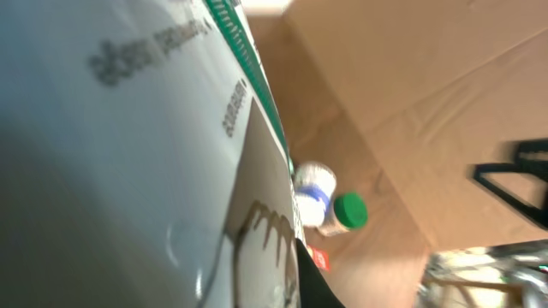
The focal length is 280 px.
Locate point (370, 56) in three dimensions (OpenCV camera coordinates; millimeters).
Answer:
(236, -246, 694)

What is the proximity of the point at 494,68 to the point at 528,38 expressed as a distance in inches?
2.54

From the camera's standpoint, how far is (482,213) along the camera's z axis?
25.86 inches

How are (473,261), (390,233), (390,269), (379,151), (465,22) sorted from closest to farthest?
(465,22)
(390,269)
(390,233)
(379,151)
(473,261)

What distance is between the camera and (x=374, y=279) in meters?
0.58

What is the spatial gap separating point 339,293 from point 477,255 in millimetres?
1946

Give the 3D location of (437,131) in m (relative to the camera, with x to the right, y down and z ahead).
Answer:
(0.383, -0.054, 0.657)

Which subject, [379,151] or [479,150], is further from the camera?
[379,151]

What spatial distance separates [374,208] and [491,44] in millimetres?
418

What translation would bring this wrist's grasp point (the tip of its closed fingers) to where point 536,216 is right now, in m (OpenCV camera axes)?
(0.250, 0.026, 0.168)

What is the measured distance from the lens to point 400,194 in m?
0.78

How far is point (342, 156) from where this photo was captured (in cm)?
69.1

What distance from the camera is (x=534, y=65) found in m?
0.51

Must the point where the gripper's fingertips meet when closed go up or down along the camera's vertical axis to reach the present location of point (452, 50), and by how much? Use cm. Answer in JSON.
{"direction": "up", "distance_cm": 25.3}

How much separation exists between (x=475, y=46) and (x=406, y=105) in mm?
180

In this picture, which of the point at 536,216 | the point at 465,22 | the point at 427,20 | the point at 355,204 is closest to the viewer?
the point at 536,216

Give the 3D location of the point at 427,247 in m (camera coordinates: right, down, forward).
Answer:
(0.424, 0.262, 0.772)

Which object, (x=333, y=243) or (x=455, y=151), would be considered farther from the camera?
(x=455, y=151)

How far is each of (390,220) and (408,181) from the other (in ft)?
0.40

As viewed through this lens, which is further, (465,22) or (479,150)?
(479,150)

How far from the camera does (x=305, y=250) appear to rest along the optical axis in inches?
3.25

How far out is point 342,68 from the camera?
2.476 feet

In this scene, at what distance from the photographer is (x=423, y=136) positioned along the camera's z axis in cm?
68.2

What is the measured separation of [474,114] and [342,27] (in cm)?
37.0

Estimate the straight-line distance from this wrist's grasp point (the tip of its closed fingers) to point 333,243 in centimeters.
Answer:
49.1

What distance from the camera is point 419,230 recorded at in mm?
781
